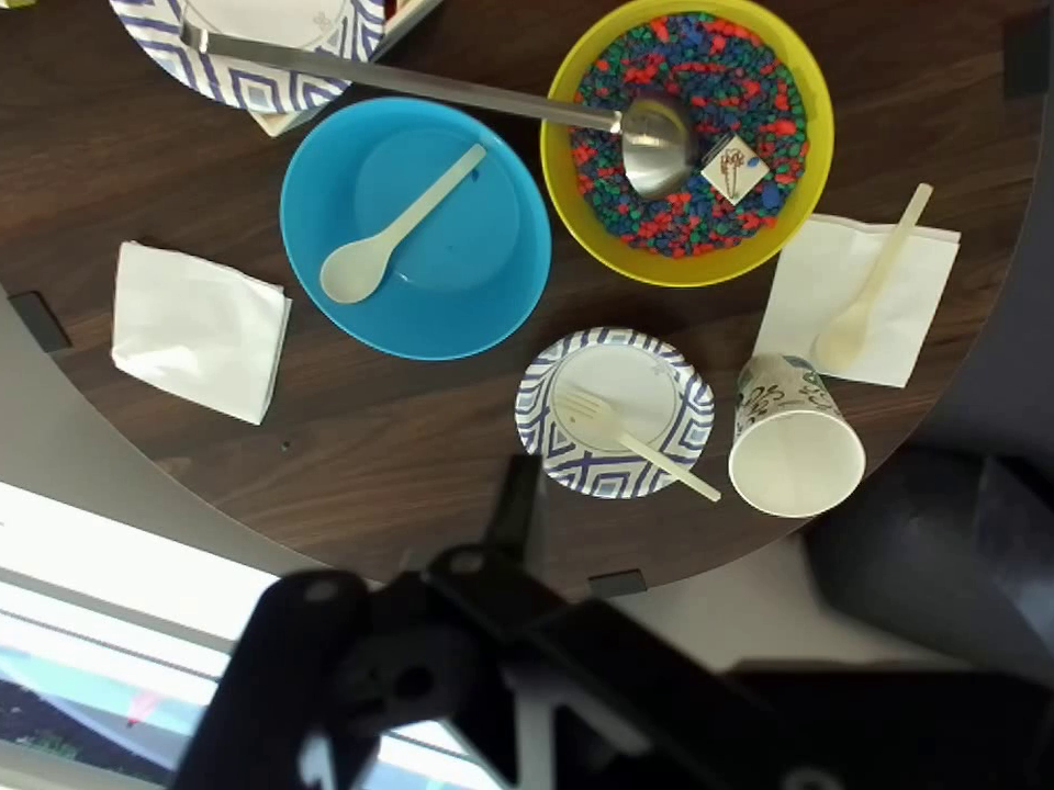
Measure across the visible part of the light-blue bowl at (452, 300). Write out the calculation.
Real span ~ 17.6 cm
Opposite edges: (289, 165), (541, 291)
Span in the image = sqrt((541 - 289)**2 + (291 - 165)**2) = 282 px
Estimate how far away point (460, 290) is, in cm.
59.6
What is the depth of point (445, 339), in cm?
57.4
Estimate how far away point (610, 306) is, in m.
0.610
